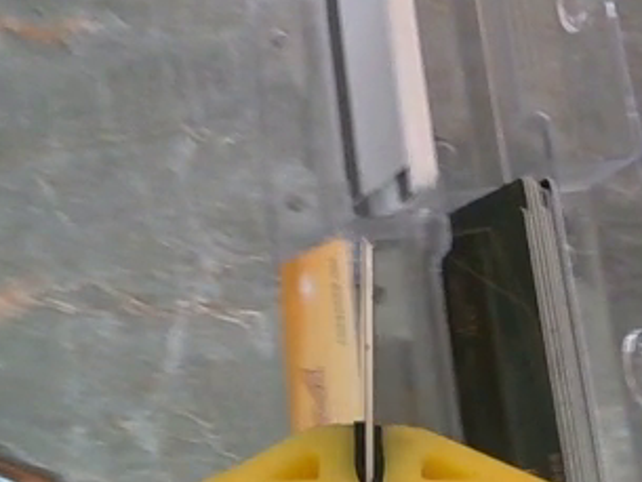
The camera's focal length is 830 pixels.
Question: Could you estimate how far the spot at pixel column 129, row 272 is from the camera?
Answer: Approximately 29.3 centimeters

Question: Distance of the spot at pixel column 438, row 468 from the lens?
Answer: Approximately 8.3 centimeters

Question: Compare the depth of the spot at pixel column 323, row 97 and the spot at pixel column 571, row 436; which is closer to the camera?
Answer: The spot at pixel column 571, row 436

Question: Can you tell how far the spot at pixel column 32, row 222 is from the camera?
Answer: Approximately 29.8 centimeters

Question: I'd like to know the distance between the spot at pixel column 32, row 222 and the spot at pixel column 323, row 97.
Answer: Approximately 11.2 centimeters

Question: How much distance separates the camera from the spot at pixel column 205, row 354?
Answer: Approximately 28.6 centimeters

